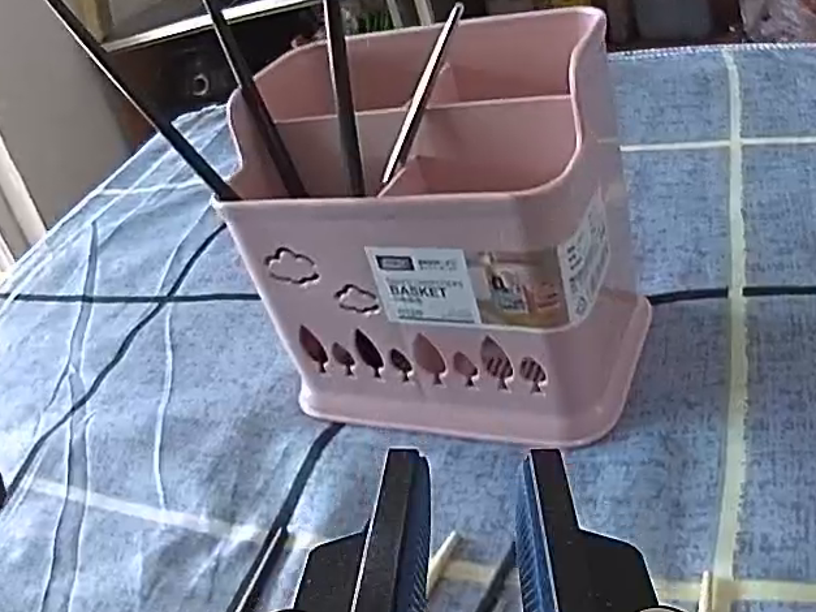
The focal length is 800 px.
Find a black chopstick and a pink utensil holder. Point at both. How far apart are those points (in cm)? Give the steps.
Black chopstick: at (221, 192), depth ≈ 30.4 cm
Pink utensil holder: at (474, 297), depth ≈ 28.2 cm
Offset across the image ≈ 10.7 cm
Depth offset = 30.4 - 28.2 = 2.2 cm
Total distance = √(offset across the image² + depth offset²) = √(10.7² + 2.2²) = 10.9 cm
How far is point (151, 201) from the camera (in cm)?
62.0
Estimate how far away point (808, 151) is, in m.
0.445
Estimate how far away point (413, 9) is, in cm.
132.4
